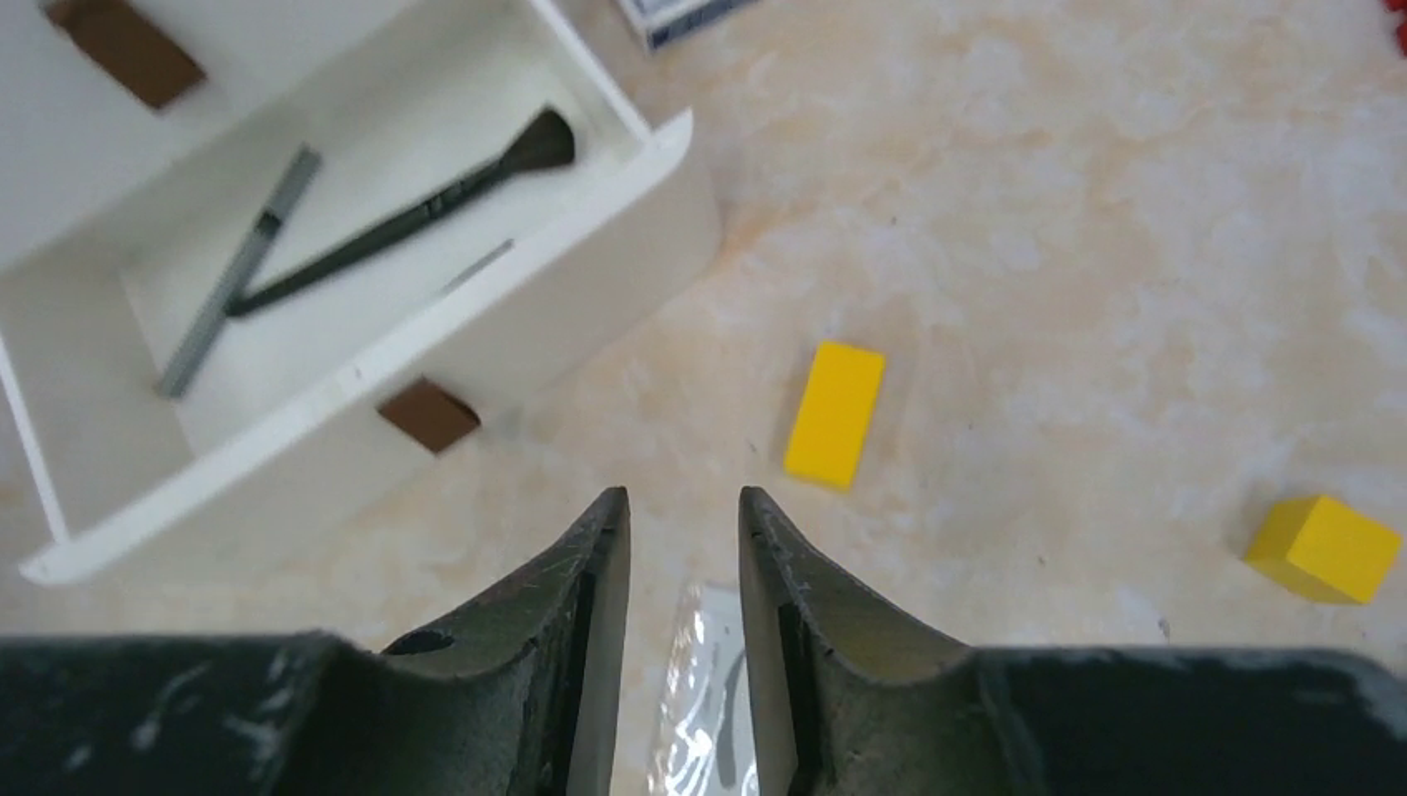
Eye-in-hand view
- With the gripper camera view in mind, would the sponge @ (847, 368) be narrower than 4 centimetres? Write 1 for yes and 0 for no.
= 1
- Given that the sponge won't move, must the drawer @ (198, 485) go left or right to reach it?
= right
